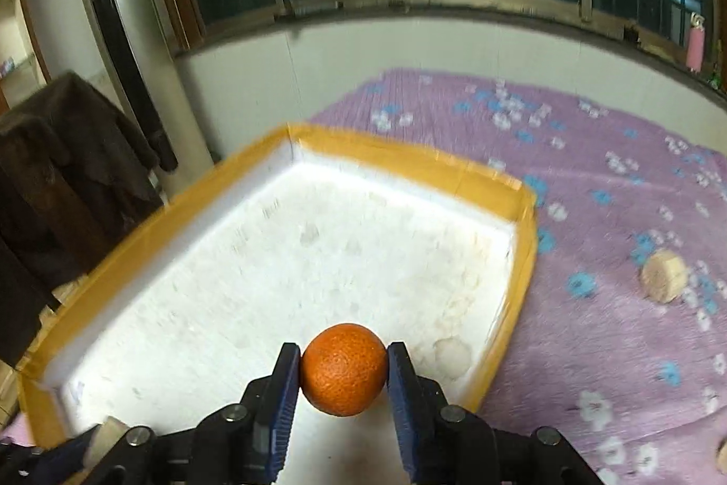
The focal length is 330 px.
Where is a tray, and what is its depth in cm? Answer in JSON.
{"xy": [524, 261], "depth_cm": 14.7}
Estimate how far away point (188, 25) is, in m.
1.232
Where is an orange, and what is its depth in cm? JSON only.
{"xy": [344, 376], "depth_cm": 10.7}
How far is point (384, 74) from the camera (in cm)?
48.7
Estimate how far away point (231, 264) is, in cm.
22.0
